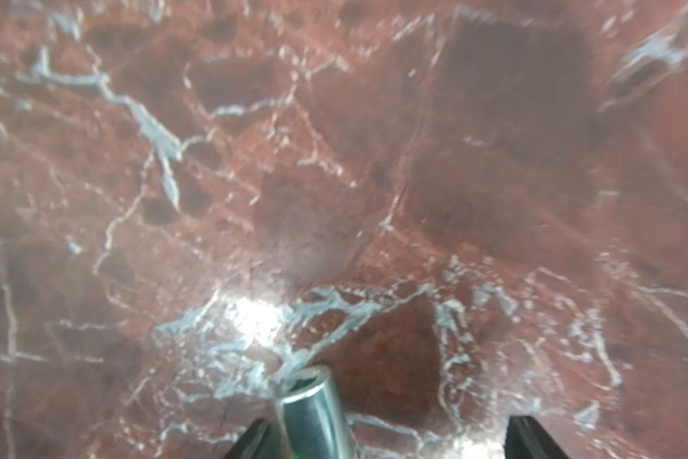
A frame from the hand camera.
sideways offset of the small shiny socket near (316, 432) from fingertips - left: 2.2 cm
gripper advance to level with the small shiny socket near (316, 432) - 1.0 cm
